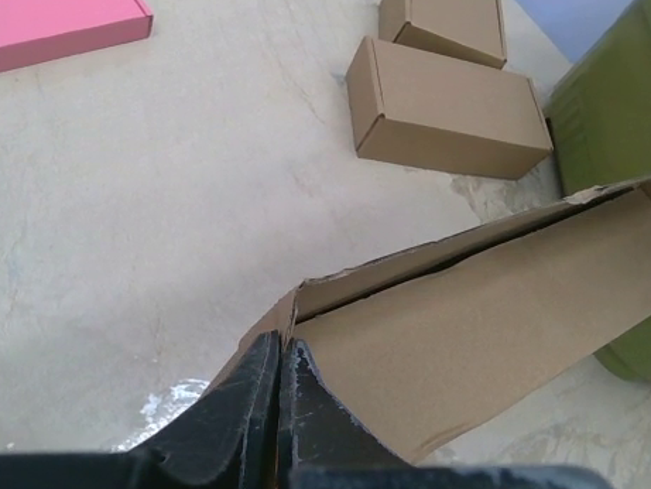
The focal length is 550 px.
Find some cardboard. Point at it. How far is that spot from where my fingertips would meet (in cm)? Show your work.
Where the fingertips would meet: pixel (282, 348), depth ≈ 14.8 cm
Cardboard: pixel (427, 110), depth ≈ 47.1 cm
Forward = object depth − fingertip depth = 47.1 − 14.8 = 32.3 cm
Right of the fingertips ≈ 10.6 cm
Down from the fingertips ≈ -15.0 cm
Distance = √(forward² + right² + down²) = √(32.3² + 10.6² + (-15.0)²) = 37.2 cm
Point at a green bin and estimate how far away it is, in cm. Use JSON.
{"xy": [624, 115], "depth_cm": 47.4}
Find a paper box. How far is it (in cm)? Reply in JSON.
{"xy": [31, 9], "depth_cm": 40.5}
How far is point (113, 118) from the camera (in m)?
0.42
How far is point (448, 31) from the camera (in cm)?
51.6
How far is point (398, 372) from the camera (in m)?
0.19
